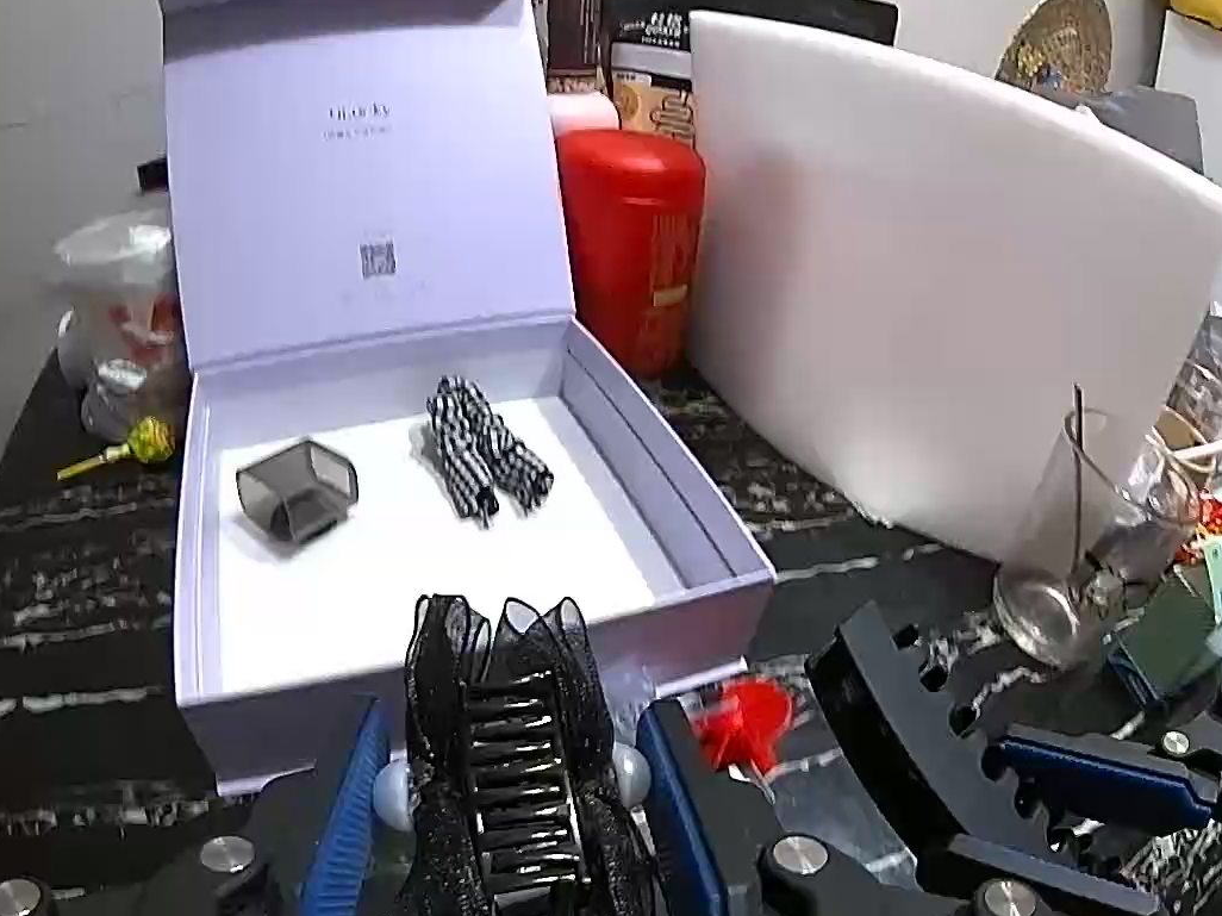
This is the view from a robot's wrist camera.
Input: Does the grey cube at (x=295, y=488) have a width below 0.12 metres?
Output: Yes
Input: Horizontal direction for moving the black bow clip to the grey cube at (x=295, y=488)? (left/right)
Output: Left
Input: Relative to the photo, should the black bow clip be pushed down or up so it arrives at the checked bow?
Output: Up
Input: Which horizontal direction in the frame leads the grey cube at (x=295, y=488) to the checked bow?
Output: Right
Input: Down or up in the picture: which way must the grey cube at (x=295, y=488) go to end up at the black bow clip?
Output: Down
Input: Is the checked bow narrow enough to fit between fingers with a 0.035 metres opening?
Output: No
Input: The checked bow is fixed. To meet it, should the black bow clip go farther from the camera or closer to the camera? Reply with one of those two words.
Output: Farther
